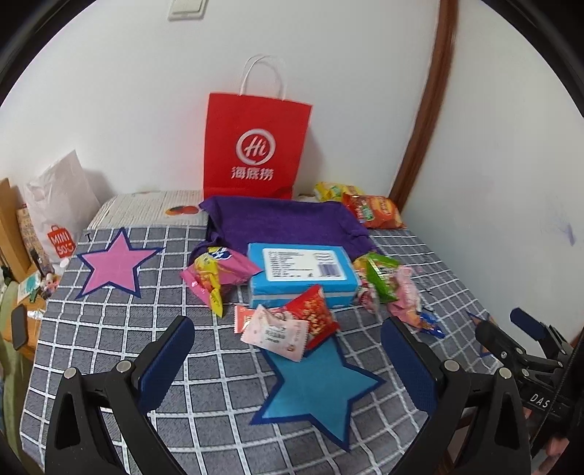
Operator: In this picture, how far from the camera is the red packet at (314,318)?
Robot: 280 millimeters
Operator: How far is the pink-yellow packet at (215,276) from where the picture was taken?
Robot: 281 millimeters
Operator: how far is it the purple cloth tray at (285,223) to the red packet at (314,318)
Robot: 275 millimeters
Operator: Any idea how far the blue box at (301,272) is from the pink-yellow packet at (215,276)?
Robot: 116 millimeters
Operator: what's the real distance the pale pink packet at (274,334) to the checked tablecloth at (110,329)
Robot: 227 millimeters
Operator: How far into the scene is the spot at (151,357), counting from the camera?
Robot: 67 millimeters
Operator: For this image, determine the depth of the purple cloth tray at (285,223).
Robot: 506 millimeters
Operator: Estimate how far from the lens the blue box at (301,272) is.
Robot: 307 millimeters
